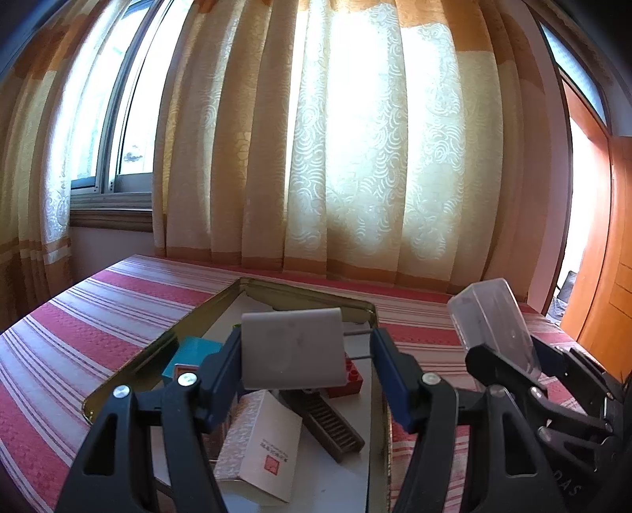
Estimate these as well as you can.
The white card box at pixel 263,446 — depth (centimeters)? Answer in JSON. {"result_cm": 11.3}
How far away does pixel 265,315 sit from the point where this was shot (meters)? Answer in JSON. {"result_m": 0.109}
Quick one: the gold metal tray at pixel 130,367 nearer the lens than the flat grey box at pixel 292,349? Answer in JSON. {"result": false}
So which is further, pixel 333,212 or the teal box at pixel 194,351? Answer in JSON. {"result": "pixel 333,212"}
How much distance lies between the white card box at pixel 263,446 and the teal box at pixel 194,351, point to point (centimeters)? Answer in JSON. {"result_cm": 11.4}
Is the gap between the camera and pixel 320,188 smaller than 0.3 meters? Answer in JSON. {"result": false}
